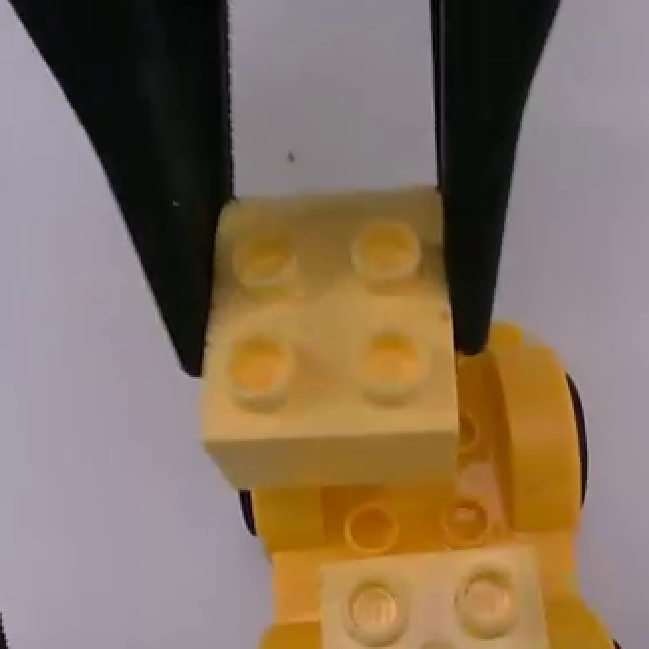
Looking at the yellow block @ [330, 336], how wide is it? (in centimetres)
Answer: 3.1 centimetres.
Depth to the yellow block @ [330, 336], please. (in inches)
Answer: 4.0 inches.
